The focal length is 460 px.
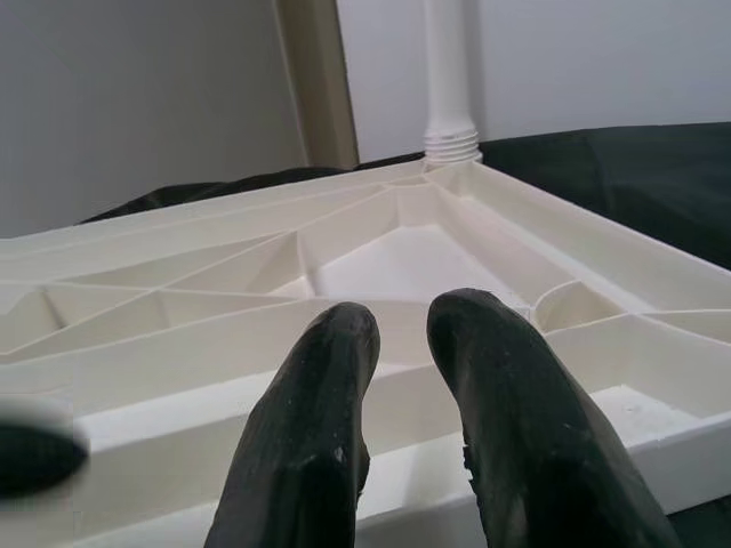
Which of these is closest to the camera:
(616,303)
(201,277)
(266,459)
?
(266,459)

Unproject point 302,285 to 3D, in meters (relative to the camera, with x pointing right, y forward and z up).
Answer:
(-0.041, 0.300, -0.012)

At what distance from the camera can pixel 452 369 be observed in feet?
0.278

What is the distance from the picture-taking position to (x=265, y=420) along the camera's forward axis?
0.212 ft

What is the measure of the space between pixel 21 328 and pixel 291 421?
26.4 centimetres

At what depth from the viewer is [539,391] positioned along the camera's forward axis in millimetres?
64

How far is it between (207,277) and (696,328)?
23.9 cm

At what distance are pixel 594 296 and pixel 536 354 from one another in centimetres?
15.5

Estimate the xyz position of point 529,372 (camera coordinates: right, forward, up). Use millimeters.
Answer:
(24, 67, -15)

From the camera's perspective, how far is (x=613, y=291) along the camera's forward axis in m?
0.212

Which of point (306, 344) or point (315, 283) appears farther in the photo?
point (315, 283)

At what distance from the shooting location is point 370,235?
357 millimetres

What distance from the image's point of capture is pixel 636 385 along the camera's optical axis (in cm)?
16.3

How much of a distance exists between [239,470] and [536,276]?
0.205 meters

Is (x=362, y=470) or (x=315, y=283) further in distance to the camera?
(x=315, y=283)

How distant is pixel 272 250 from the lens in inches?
11.85

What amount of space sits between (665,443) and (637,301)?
3.68 inches

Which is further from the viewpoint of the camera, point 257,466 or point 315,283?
point 315,283

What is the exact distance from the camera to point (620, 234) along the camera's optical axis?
22.0 centimetres

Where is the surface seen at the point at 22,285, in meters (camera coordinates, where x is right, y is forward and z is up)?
(-0.216, 0.290, -0.011)

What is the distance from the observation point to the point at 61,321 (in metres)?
0.276

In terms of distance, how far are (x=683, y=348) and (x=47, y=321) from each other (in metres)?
0.315

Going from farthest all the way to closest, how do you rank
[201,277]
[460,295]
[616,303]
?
1. [201,277]
2. [616,303]
3. [460,295]
